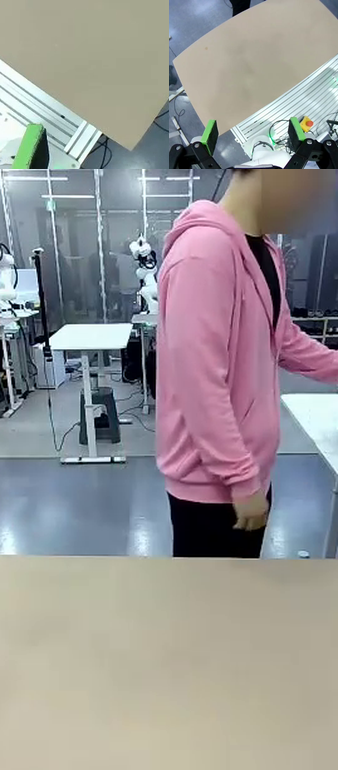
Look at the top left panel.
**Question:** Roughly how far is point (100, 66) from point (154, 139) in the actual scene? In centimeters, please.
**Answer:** About 101.1cm

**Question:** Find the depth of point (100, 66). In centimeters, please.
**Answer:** About 68.4cm

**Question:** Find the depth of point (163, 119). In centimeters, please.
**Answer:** About 158.2cm

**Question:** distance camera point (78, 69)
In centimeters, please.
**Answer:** About 68.3cm

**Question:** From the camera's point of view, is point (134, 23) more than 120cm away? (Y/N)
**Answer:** N

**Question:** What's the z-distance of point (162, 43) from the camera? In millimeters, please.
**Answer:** About 685mm

